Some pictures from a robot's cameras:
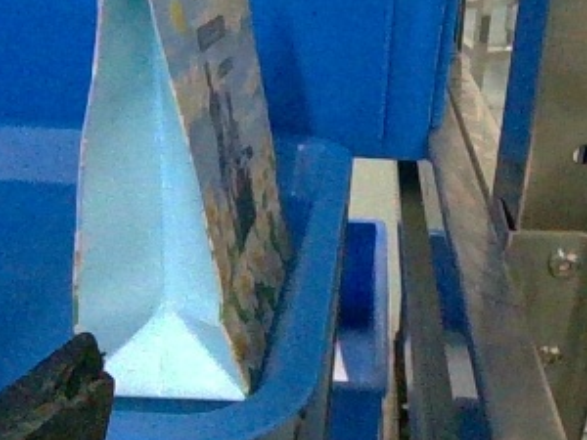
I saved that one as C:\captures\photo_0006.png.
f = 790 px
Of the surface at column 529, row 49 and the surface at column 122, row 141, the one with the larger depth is the surface at column 529, row 49.
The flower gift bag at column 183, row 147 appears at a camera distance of 26.1 cm.
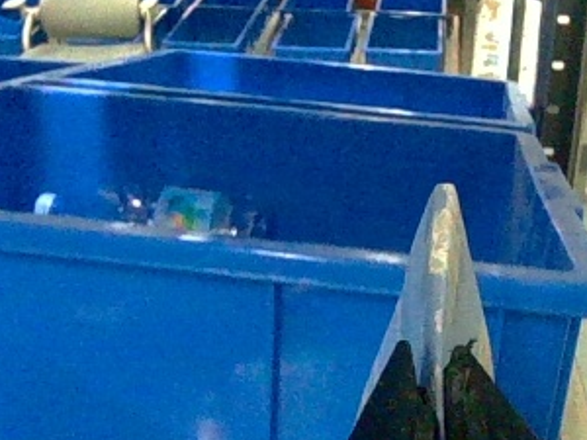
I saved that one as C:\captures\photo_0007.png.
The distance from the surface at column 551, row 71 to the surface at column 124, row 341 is 56.4 cm.
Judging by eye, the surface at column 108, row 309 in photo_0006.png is 28.0 cm from the camera.
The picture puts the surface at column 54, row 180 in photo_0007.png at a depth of 73.2 cm.
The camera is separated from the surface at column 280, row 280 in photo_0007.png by 33.6 cm.
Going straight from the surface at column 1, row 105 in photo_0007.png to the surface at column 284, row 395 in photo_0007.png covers 45.7 cm.
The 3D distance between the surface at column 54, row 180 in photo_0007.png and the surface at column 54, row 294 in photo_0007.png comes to 38.6 cm.
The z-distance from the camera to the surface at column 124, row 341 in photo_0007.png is 36.9 cm.
